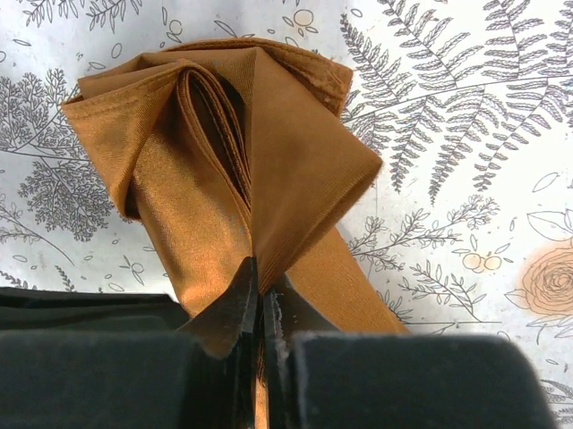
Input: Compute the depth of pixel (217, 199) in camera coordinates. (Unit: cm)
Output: About 17.7 centimetres.
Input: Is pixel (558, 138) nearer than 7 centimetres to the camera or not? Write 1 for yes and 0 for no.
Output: 0
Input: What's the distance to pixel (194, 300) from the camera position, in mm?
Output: About 202 millimetres.
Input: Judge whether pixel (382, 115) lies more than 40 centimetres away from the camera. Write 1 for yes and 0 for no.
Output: 0
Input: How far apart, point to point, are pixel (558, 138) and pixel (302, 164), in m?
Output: About 0.126 metres.
